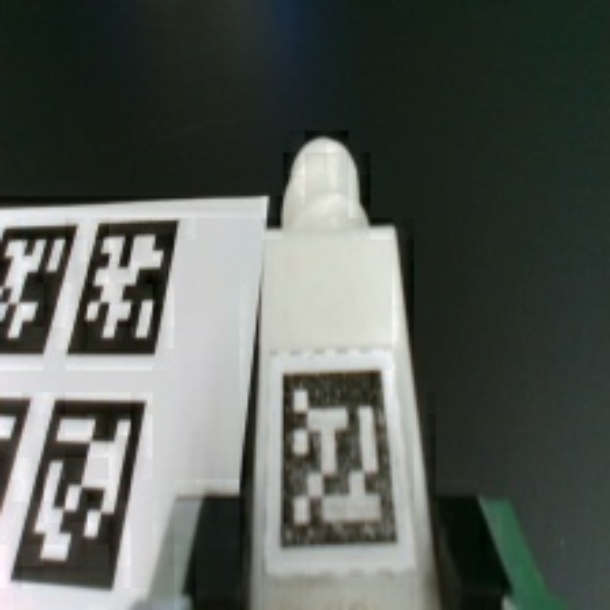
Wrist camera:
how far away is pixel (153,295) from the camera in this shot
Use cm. 22.3 centimetres
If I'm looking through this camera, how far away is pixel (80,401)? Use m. 0.207 metres
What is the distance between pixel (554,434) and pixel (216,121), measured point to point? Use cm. 20.0 centimetres
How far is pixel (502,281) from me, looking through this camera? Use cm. 20.1 centimetres
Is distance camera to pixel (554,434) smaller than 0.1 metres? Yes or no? no
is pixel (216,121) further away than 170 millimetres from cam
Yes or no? yes
